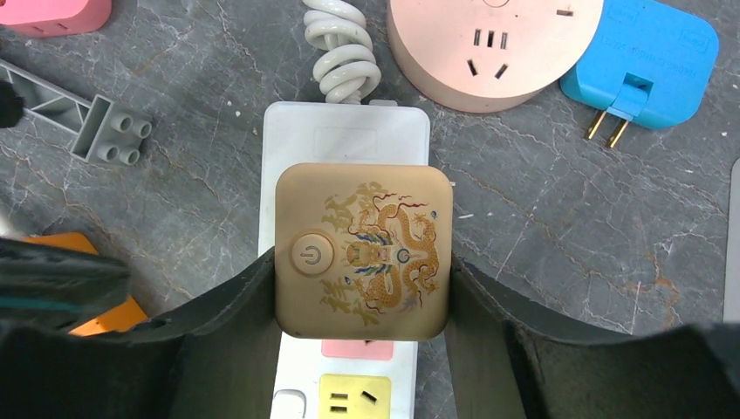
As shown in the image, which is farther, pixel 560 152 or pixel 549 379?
pixel 560 152

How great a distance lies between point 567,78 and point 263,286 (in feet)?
0.593

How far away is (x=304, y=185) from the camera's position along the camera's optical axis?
4.62 inches

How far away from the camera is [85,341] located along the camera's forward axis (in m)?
0.043

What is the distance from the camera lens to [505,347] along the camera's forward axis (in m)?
0.077

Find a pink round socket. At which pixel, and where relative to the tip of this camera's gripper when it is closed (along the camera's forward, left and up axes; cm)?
(493, 44), offset (2.5, -6.0, 9.4)

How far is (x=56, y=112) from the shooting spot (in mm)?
188

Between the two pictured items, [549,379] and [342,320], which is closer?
[549,379]

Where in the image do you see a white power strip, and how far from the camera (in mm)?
(349, 140), 176 mm

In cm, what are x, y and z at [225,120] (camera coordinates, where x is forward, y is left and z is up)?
(20.6, 7.8, 5.0)

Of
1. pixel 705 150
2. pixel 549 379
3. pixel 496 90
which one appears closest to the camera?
pixel 549 379

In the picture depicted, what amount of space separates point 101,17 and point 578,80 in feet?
0.822

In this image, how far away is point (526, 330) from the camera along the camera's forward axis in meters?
0.070

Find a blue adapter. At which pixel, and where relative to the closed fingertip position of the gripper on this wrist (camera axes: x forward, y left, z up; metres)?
(646, 61), offset (0.036, -0.139, 0.091)

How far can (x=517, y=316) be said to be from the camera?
0.265 ft

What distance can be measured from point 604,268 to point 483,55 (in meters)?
0.132

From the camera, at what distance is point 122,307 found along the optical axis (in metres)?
0.196

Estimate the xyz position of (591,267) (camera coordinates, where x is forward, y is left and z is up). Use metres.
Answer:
(0.206, -0.123, -0.031)

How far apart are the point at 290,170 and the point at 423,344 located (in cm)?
13.6

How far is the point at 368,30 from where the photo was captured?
0.670 feet
